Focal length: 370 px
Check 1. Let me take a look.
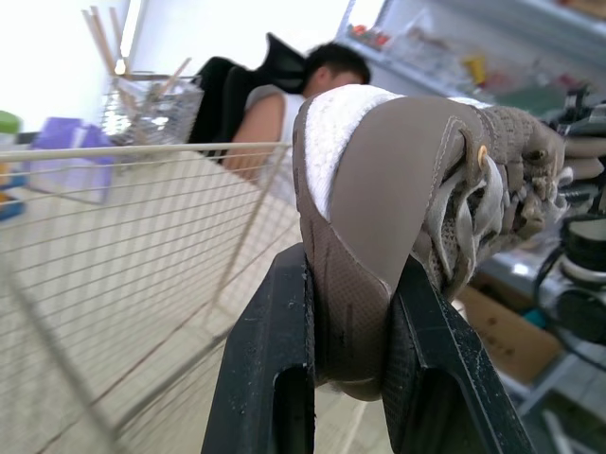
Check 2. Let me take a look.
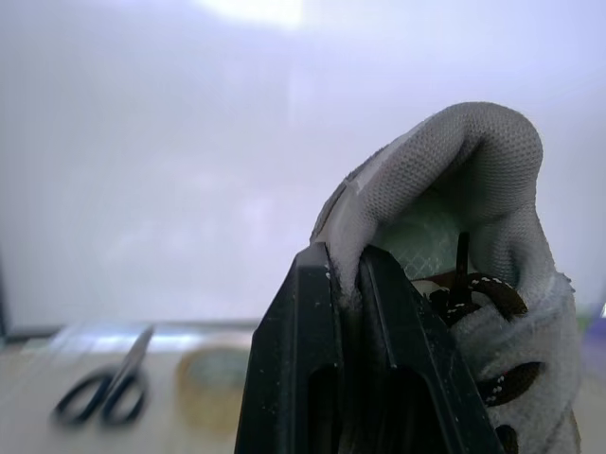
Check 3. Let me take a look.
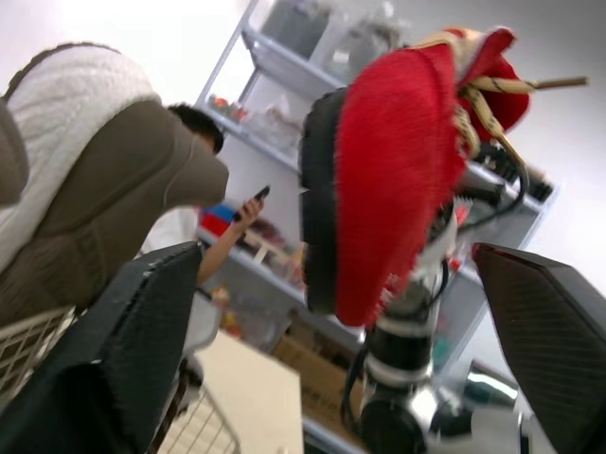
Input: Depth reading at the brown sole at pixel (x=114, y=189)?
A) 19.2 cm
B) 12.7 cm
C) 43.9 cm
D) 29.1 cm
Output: A)
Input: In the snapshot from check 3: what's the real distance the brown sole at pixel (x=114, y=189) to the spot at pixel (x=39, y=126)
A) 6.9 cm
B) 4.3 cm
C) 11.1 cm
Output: B)
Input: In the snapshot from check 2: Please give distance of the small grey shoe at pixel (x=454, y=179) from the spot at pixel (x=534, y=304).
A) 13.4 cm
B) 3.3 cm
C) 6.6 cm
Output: B)
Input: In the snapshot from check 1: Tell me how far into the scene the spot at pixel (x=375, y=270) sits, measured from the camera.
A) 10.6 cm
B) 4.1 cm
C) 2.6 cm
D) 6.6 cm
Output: D)
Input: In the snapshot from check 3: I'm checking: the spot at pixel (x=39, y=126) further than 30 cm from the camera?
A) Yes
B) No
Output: B)
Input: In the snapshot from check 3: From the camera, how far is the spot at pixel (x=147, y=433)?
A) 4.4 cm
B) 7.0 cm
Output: B)
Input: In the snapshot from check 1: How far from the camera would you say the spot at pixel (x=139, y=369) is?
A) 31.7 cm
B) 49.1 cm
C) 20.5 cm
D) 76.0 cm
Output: A)
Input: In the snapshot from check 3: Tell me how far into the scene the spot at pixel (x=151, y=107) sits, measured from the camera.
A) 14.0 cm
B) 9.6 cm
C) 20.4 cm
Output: C)
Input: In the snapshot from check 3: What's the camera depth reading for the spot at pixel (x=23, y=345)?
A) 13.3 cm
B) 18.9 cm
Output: B)
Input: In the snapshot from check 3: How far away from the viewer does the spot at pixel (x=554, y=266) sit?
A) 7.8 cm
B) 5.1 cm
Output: A)
